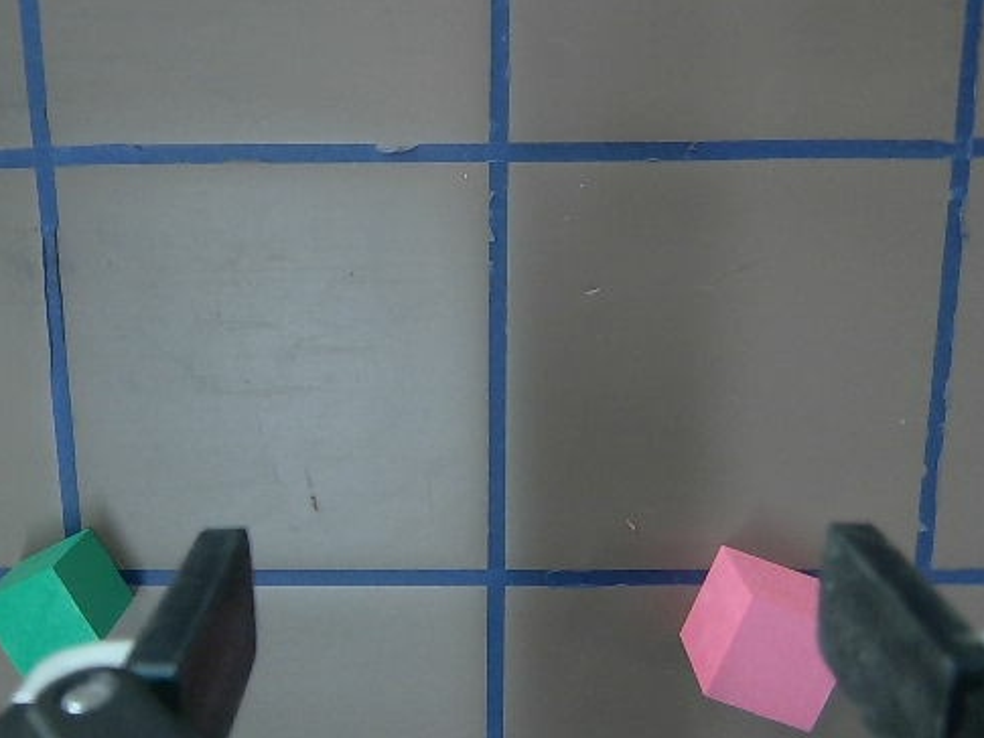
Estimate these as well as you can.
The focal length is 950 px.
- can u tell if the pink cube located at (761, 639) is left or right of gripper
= right
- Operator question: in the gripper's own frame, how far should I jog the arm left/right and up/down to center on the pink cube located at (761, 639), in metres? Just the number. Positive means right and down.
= 0.128, 0.182
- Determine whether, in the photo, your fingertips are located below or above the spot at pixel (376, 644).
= above
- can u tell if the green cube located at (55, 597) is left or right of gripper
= left
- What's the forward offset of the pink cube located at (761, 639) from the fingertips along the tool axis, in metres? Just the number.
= 0.280
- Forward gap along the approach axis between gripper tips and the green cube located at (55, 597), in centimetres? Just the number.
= 28.8
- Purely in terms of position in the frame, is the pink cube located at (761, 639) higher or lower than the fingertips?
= lower
